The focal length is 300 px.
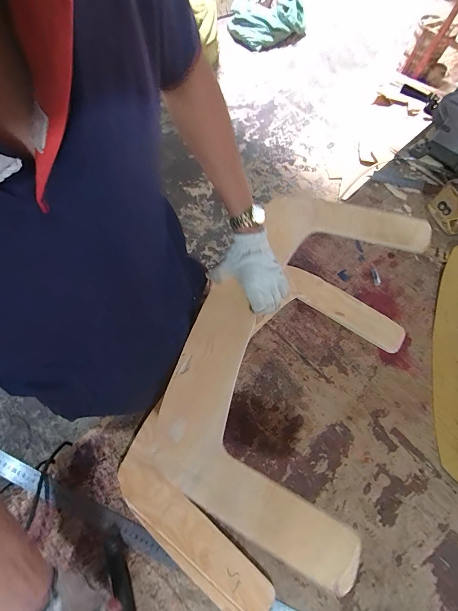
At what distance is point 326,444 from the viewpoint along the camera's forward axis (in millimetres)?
574

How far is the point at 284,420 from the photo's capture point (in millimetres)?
587

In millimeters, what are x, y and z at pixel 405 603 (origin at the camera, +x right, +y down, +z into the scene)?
(284, 477, 483)

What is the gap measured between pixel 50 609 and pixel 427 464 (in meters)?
0.618

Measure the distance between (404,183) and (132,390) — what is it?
90.9cm

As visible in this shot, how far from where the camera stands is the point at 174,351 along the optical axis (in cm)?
51.0

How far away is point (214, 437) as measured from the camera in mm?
473

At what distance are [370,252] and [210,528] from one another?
684mm

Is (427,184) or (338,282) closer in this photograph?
(338,282)

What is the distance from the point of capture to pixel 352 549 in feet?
1.284

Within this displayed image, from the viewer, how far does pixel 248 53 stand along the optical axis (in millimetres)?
2270

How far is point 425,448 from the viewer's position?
0.580 m

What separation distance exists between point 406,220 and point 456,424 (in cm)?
41.4

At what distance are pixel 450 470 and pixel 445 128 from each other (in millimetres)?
957

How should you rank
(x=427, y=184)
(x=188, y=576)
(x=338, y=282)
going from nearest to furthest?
(x=188, y=576)
(x=338, y=282)
(x=427, y=184)

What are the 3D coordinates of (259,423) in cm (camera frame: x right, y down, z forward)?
(5.8, 22.7, 58.3)

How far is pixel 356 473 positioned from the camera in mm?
555

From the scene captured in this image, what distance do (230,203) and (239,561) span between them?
23.13 inches

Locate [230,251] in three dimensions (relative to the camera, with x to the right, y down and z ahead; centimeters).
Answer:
(0.2, -9.7, 54.1)

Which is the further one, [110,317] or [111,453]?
[111,453]

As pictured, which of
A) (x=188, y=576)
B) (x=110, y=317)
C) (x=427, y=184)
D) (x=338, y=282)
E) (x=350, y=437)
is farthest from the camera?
(x=427, y=184)

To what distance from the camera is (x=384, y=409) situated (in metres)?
0.605
